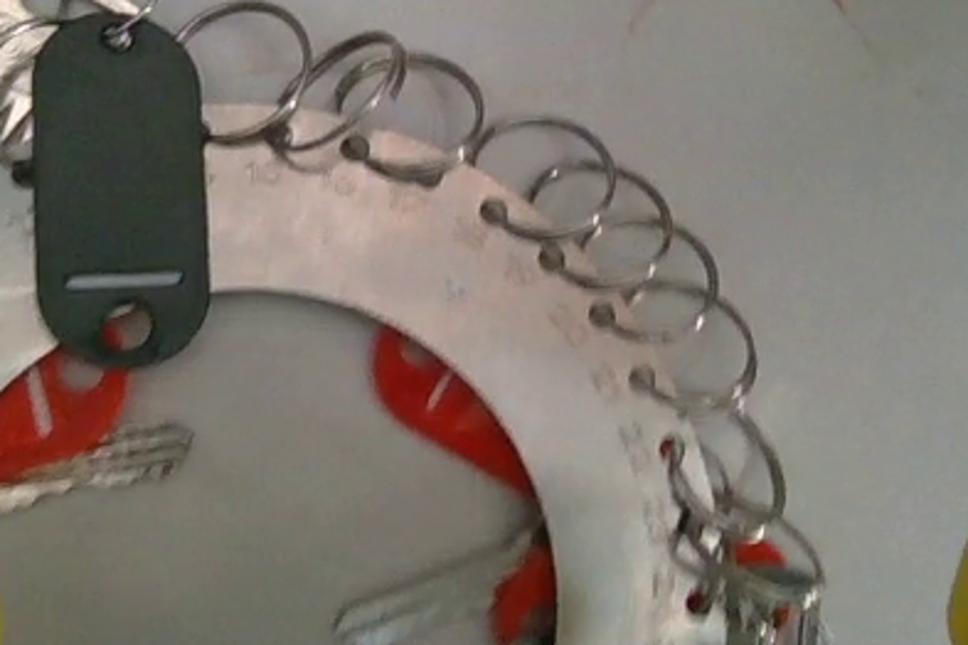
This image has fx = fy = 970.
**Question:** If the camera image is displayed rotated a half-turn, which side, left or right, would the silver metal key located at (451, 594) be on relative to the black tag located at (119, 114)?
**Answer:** Left

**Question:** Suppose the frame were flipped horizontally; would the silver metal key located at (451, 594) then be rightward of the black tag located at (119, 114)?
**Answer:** No

